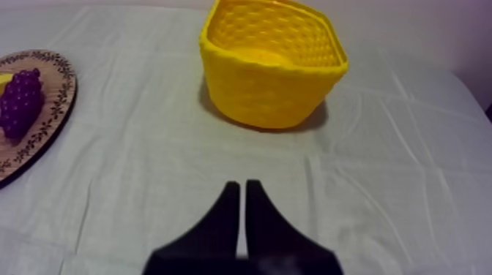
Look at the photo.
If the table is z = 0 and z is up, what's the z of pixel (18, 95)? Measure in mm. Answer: approx. 45mm
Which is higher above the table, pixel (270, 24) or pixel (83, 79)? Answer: pixel (270, 24)
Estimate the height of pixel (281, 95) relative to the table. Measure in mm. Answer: approx. 68mm
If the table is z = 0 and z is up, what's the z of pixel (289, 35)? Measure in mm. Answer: approx. 45mm
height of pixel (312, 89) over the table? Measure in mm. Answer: approx. 79mm
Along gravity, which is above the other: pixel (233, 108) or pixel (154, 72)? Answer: pixel (233, 108)
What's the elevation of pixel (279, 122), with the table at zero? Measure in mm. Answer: approx. 19mm
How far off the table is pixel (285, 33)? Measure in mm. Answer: approx. 46mm
